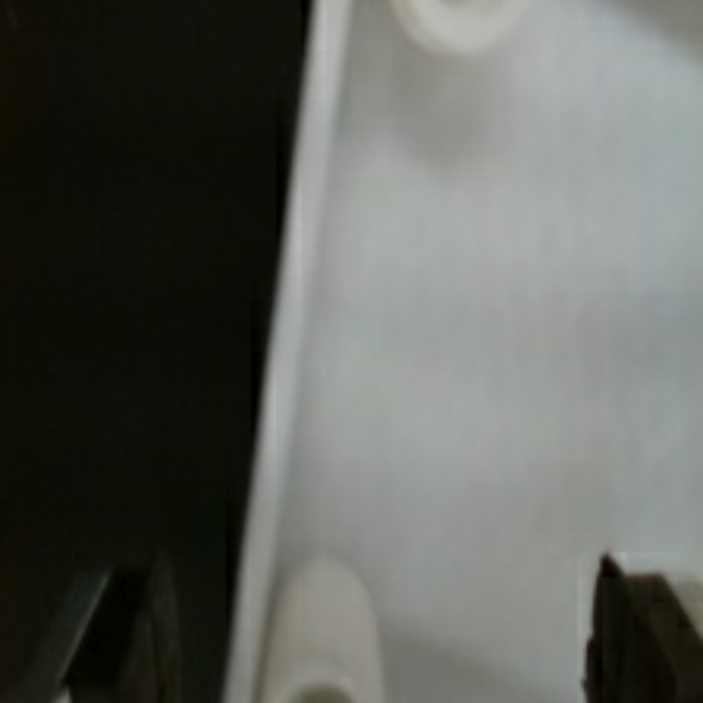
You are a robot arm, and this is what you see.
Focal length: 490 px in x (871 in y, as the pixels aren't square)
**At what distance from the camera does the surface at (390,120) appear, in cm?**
12.7 cm

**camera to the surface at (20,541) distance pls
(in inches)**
5.7 in

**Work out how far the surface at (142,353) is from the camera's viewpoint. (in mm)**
136 mm

